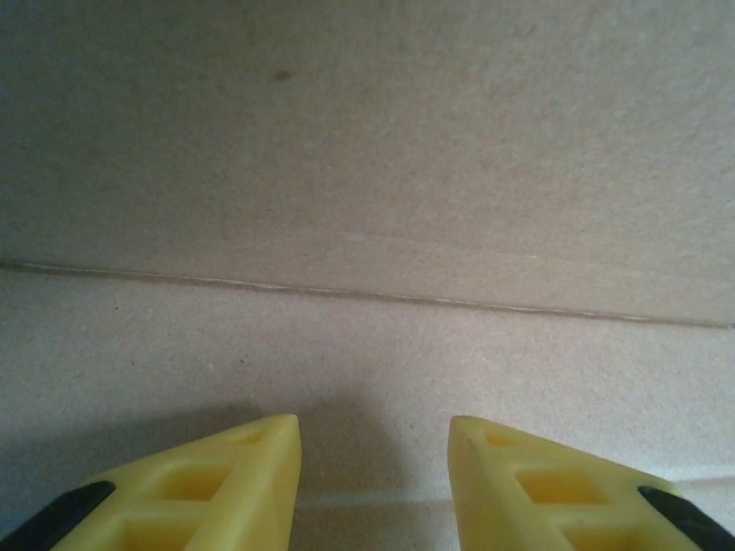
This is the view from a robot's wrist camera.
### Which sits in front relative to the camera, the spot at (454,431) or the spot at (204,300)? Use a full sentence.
From the camera's viewpoint, the closer of the spot at (454,431) and the spot at (204,300) is the spot at (454,431).

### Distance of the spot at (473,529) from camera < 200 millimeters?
Yes.

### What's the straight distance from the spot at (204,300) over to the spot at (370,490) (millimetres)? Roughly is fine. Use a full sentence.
From the spot at (204,300) to the spot at (370,490) it is 59 millimeters.

